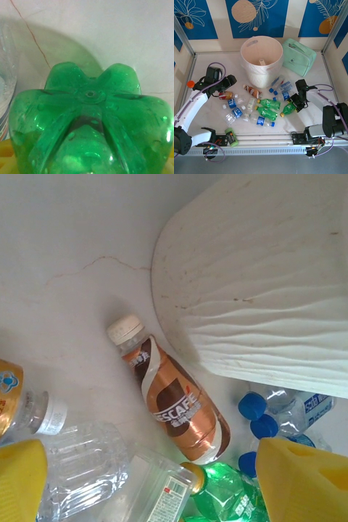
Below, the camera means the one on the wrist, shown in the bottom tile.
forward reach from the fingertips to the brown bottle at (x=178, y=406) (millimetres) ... 148
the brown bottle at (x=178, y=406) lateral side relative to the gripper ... right
